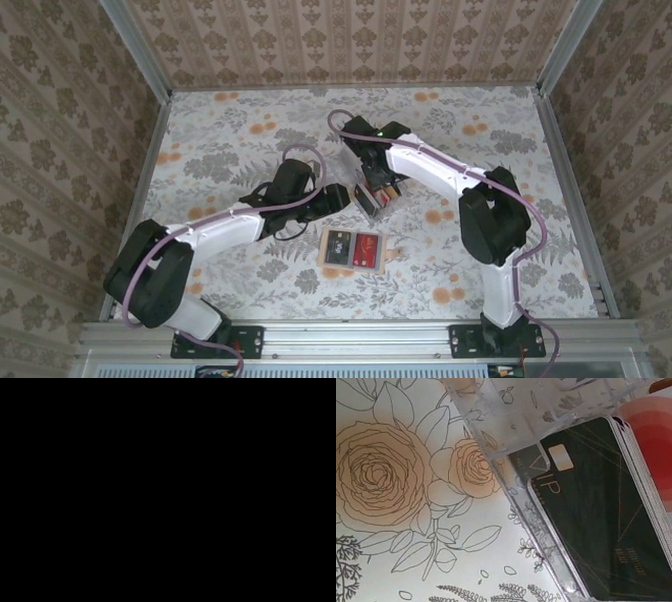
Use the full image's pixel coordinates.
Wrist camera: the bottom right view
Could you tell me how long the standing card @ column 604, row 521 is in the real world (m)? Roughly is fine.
0.08 meters

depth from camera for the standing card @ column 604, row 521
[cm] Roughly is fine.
17 centimeters

